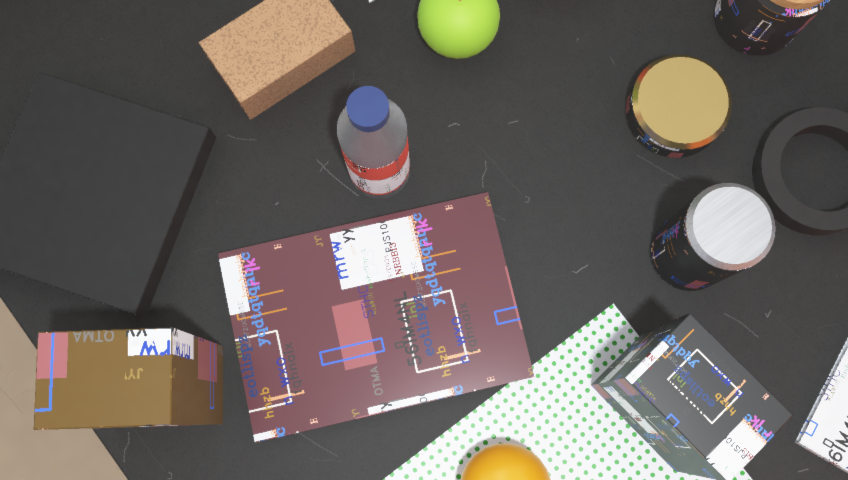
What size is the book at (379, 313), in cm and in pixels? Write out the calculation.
Real span: about 23.5 cm
Edges: (237, 347), (510, 283)
Span in pixels = sqrt((510 - 237)^2 + (347 - 283)^2) = 280 px
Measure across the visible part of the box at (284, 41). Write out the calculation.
Real span: about 11.2 cm
Edges: (224, 81), (334, 9)
Span in pixels = sqrt((334 - 224)^2 + (81 - 9)^2) = 131 px
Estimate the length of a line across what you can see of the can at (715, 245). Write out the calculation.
Real span: about 6.2 cm
Edges: (692, 199), (730, 275)
Span in pixels = sqrt((730 - 692)^2 + (275 - 199)^2) = 85 px
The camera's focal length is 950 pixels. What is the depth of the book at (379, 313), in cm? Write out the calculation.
Distance = focal length * real span / span in pixels = 950 * 23.5 / 280 = 79.7 cm
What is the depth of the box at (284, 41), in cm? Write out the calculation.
Distance = focal length * real span / span in pixels = 950 * 11.2 / 131 = 81.2 cm
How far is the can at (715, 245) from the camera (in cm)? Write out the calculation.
Distance = focal length * real span / span in pixels = 950 * 6.2 / 85 = 69.3 cm
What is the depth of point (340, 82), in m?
0.84
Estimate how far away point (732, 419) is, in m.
0.65
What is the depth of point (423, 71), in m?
0.85
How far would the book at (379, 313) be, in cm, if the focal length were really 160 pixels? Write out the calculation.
Distance = focal length * real span / span in pixels = 160 * 23.5 / 280 = 13.4 cm
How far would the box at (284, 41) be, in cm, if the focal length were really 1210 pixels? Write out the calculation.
Distance = focal length * real span / span in pixels = 1210 * 11.2 / 131 = 103.5 cm
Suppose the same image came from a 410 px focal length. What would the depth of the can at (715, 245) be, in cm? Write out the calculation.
Distance = focal length * real span / span in pixels = 410 * 6.2 / 85 = 29.9 cm
